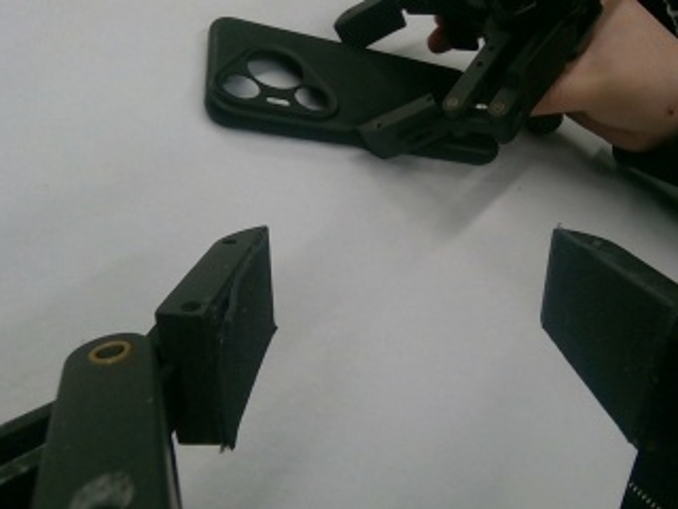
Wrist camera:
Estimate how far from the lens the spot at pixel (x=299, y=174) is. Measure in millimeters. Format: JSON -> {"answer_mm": 222}
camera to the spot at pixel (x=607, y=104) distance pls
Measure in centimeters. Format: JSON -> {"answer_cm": 24.1}
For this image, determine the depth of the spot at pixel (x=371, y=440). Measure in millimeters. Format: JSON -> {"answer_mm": 166}
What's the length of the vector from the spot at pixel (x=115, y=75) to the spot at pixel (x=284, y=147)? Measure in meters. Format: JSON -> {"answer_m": 0.085}
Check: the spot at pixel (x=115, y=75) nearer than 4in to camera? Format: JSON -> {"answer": false}
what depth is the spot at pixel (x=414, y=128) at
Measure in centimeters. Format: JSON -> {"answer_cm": 22.4}
